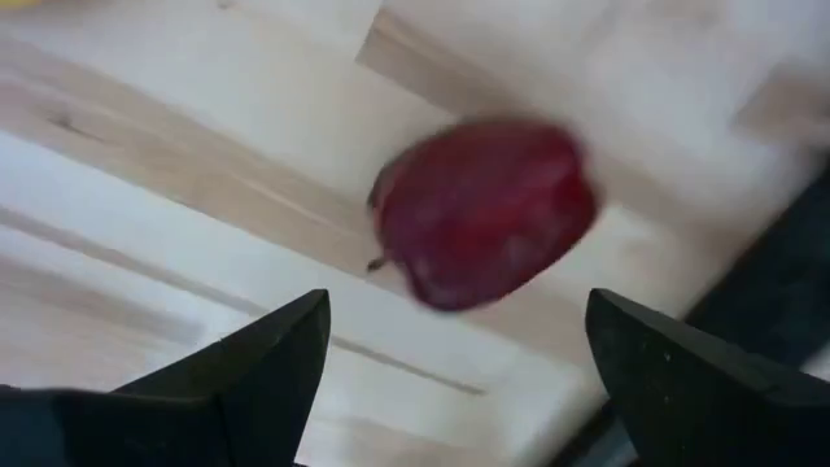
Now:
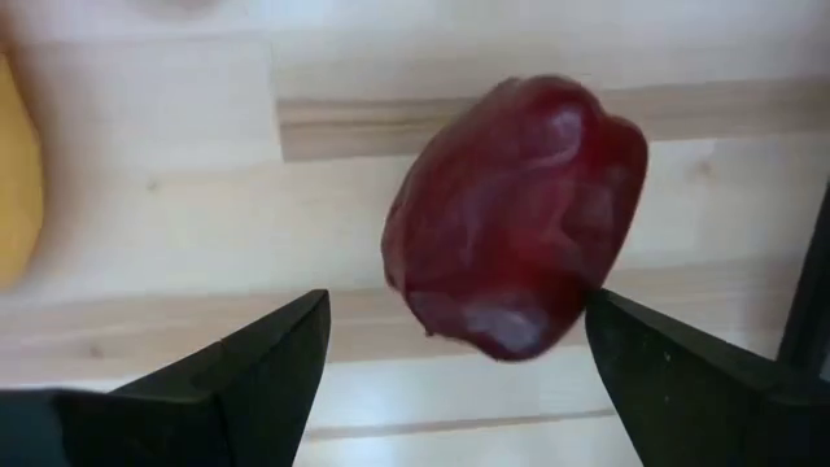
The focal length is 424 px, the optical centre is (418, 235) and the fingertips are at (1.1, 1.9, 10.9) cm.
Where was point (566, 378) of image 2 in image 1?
[448, 344]
